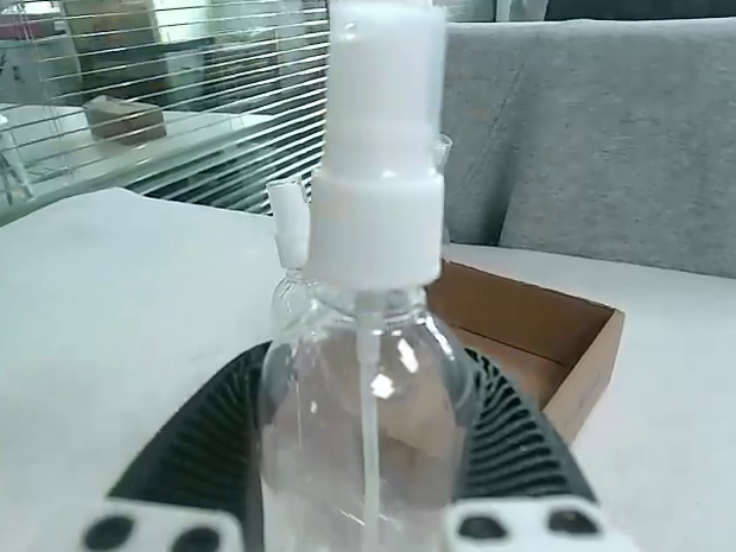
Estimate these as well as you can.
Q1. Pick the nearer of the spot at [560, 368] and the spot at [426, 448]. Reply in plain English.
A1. Of the spot at [560, 368] and the spot at [426, 448], the camera is closer to the spot at [426, 448].

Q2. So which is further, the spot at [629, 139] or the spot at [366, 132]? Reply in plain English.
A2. Of the pair the spot at [629, 139] and the spot at [366, 132], the one farther out is the spot at [629, 139].

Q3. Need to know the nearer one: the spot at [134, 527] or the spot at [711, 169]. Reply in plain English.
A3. Out of the spot at [134, 527] and the spot at [711, 169], closest to the camera is the spot at [134, 527].

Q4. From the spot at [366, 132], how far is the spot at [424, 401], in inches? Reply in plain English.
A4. Taking depth into account, the spot at [366, 132] and the spot at [424, 401] are 2.1 in apart.

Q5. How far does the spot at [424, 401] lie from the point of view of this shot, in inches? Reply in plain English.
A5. Seen from the camera, the spot at [424, 401] lies at a depth of 4.2 in.

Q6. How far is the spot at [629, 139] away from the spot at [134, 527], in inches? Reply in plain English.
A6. The 3D distance between the spot at [629, 139] and the spot at [134, 527] comes to 18.6 in.

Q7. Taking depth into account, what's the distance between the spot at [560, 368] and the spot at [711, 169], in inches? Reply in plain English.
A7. The vector from the spot at [560, 368] to the spot at [711, 169] has a length of 8.2 in.

